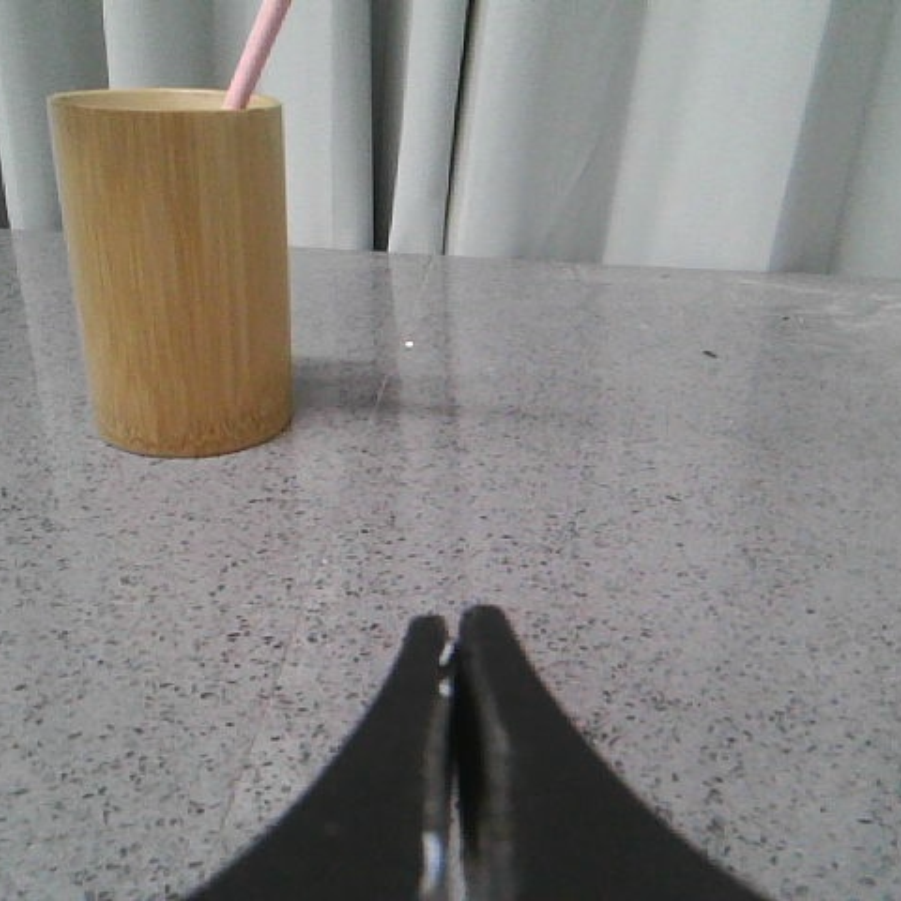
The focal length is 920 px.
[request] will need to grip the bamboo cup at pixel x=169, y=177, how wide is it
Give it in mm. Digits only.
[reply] 77
